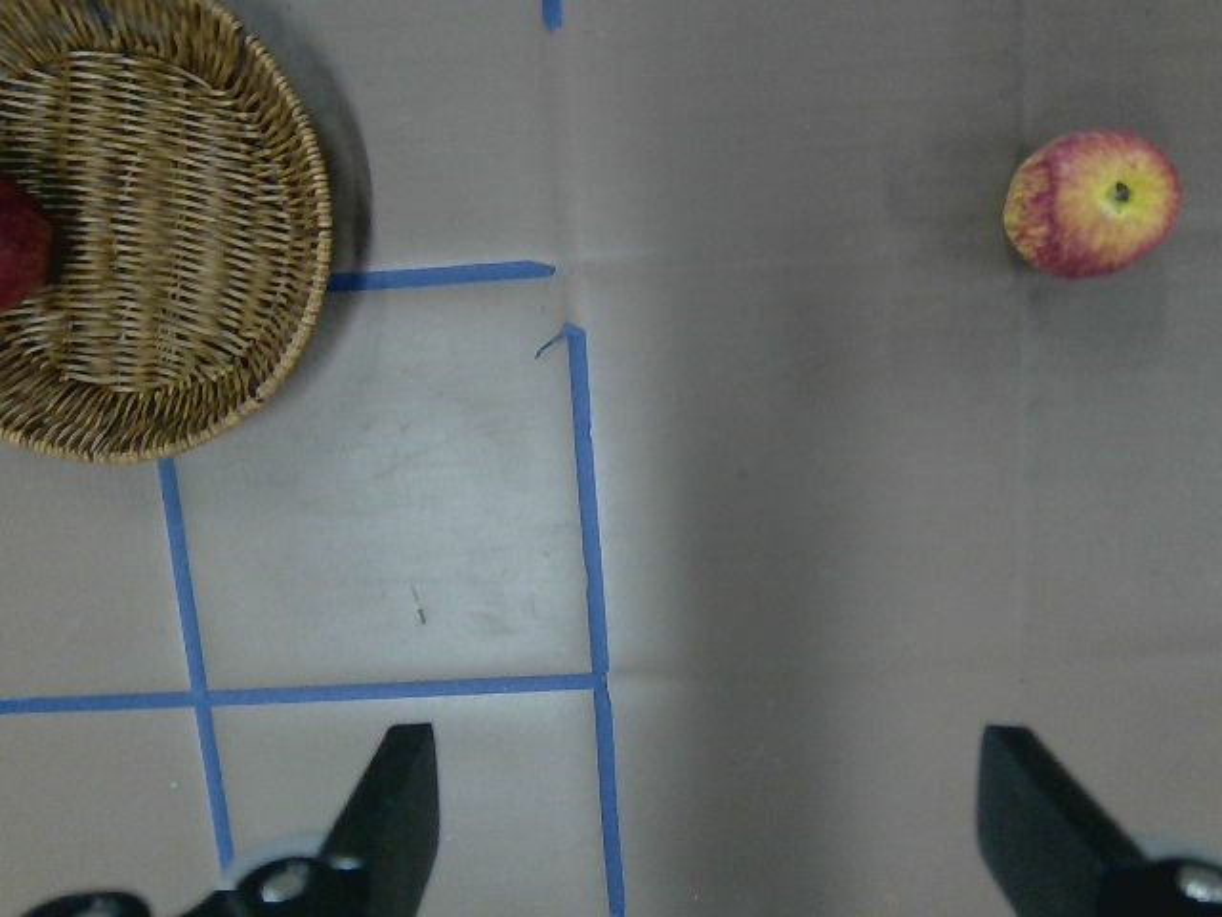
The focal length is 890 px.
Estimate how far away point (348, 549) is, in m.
0.505
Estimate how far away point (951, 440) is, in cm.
48.2
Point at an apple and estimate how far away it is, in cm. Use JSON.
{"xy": [1093, 201], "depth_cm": 40.1}
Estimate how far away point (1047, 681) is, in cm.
50.6
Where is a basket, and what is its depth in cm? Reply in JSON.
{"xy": [159, 134], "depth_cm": 46.0}
